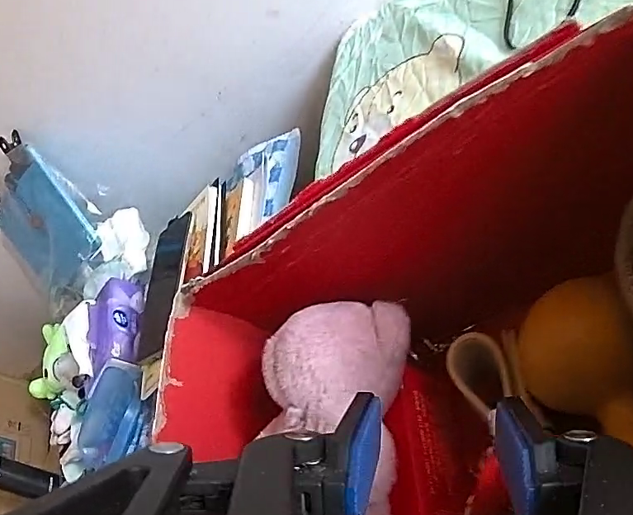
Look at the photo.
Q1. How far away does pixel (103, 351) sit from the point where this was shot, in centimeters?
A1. 77.0 cm

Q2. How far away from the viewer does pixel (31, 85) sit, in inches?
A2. 29.4 in

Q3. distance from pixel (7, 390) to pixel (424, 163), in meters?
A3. 1.200 m

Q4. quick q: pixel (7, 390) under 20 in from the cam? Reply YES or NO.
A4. NO

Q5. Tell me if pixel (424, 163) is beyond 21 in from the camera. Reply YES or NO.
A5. NO

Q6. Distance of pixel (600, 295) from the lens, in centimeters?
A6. 21.1 cm

